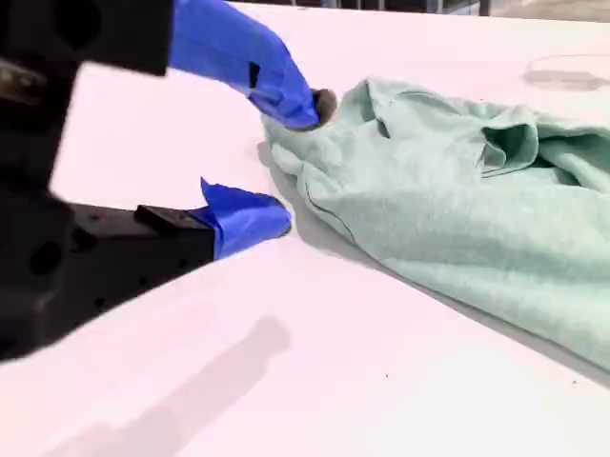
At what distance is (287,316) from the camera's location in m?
0.141

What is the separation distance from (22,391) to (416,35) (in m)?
0.487

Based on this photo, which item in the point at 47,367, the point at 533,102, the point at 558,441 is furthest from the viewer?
the point at 533,102

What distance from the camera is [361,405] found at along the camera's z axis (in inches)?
4.41

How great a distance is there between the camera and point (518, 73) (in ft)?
1.142

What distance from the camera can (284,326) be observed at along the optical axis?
137mm

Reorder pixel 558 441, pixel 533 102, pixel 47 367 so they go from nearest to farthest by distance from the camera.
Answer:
1. pixel 558 441
2. pixel 47 367
3. pixel 533 102

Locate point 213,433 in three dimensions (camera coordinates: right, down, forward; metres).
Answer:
(-0.029, 0.062, 0.109)

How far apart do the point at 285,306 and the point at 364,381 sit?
0.134 feet

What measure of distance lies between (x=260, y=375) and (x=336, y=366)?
2.3 cm

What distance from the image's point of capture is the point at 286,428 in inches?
4.27

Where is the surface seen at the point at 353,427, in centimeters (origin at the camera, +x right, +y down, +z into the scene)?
(0.7, 5.9, 10.7)

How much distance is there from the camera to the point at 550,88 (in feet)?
1.031

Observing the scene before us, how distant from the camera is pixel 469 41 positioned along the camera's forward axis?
43.6 centimetres

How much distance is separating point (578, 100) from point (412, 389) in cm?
27.0

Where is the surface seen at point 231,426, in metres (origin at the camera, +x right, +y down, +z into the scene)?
(-0.025, 0.060, 0.111)

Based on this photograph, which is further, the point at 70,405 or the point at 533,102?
the point at 533,102

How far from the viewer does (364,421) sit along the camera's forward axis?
0.108 metres

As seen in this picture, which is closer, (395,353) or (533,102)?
(395,353)

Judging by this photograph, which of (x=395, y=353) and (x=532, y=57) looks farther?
(x=532, y=57)

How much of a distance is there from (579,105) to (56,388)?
0.326 metres

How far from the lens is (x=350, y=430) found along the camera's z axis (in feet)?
0.349

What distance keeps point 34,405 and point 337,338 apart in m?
0.093
